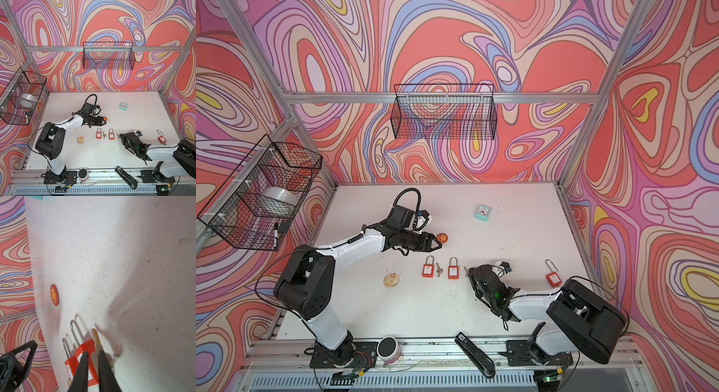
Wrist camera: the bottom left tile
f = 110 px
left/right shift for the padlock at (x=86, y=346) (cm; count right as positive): -0.5
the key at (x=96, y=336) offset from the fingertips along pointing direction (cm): 3.4
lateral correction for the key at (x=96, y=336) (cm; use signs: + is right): 0.7
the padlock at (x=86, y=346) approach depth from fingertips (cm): 3.9
